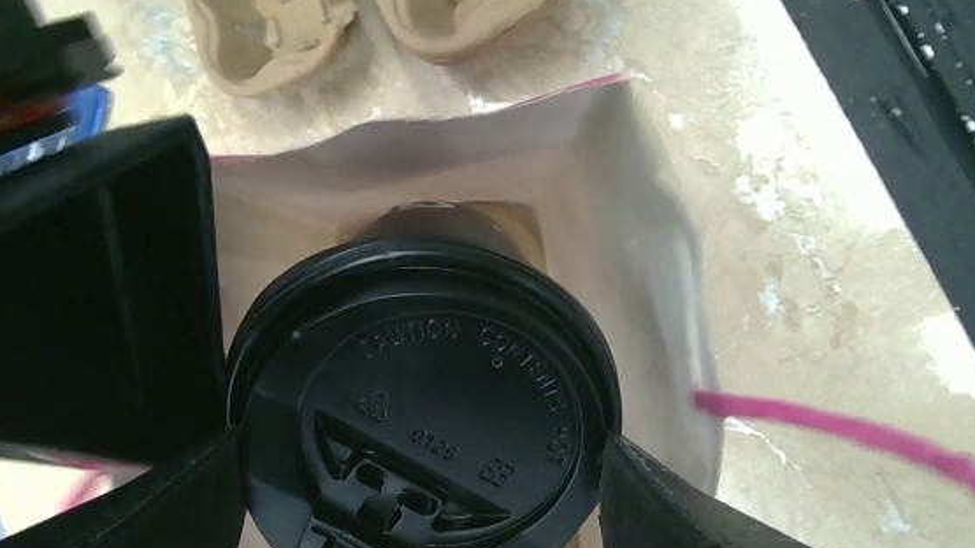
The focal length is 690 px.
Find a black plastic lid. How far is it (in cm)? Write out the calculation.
Position in the image: (426, 392)
Edges: (234, 425), (619, 425)
Apparent size = 619 - 234 = 385 px
Real size ≈ 8.1 cm
Depth = focal length · real size / apparent size = 690 · 8.1 / 385 = 14.5 cm
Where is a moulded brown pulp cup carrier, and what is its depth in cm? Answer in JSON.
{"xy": [269, 6], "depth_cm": 44.8}
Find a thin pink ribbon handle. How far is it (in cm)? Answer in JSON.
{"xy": [958, 468], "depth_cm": 34.2}
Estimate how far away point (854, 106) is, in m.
0.343
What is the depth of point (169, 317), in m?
0.134
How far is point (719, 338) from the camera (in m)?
0.376
